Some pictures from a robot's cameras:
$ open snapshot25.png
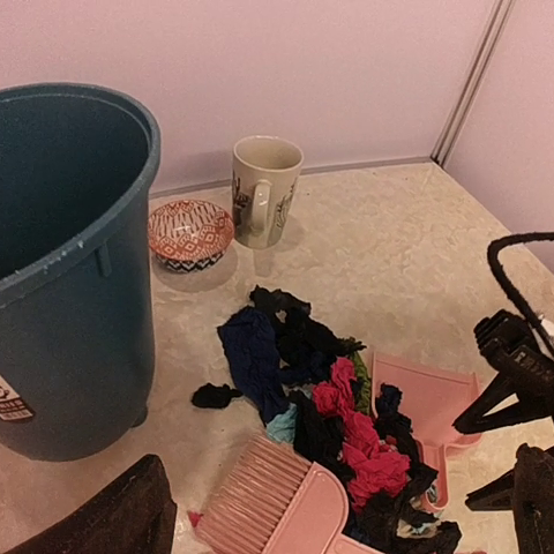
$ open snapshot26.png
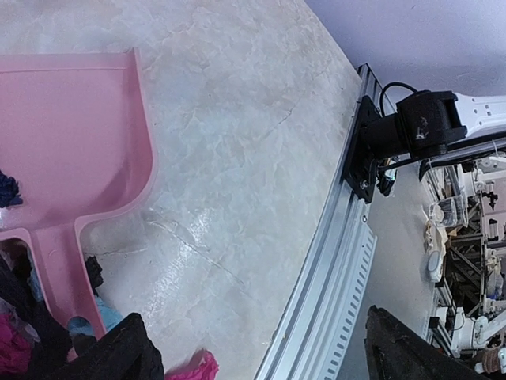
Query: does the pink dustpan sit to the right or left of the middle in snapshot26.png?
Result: left
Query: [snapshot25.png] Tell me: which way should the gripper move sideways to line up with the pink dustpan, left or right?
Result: right
